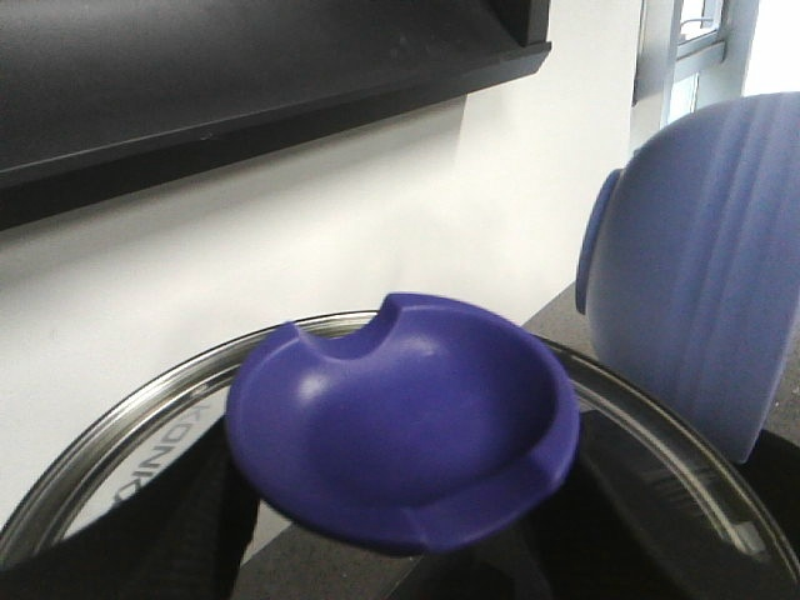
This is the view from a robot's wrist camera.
Straight-line distance, gripper fingertips to the lighter blue bowl at (700, 274) (m)? Just the number. Answer: 0.14
